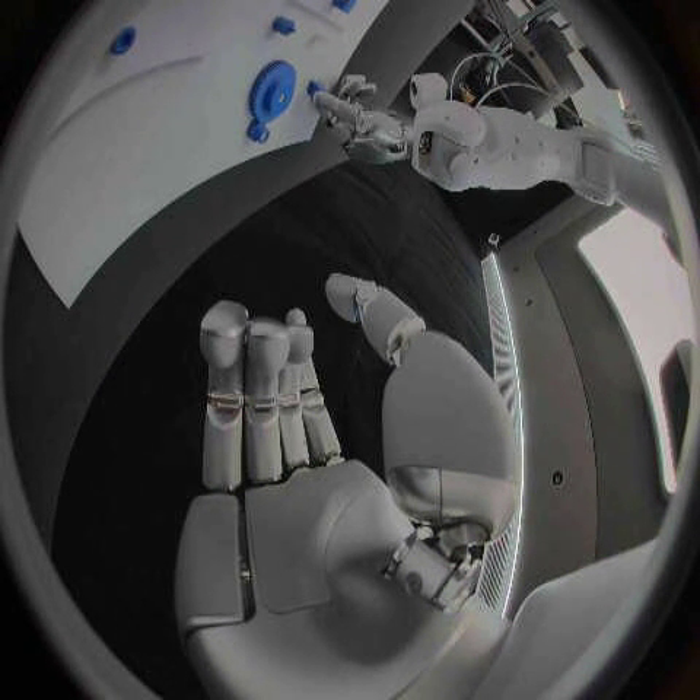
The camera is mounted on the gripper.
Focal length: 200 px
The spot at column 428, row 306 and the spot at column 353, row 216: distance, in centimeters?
about 68.3 centimeters
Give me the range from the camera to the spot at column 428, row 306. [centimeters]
about 126.3 centimeters
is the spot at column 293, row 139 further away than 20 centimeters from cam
yep
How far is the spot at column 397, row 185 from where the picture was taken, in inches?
about 58.1 inches
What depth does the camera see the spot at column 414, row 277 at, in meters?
about 1.250 meters
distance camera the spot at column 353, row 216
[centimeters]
about 106.3 centimeters
